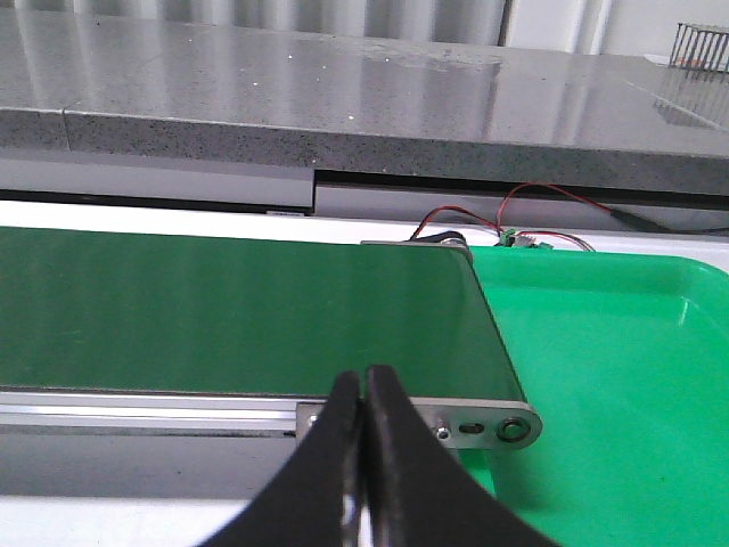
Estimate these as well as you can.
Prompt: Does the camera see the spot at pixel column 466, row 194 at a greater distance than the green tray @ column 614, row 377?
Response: Yes.

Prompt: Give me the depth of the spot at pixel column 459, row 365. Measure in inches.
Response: 11.1 inches.

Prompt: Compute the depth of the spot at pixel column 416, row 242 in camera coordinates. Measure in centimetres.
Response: 39.2 centimetres.

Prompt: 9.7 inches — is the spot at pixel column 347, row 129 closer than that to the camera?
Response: No.

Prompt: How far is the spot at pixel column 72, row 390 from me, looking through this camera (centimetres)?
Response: 25.1 centimetres.

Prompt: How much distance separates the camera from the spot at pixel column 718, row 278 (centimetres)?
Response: 45.3 centimetres.

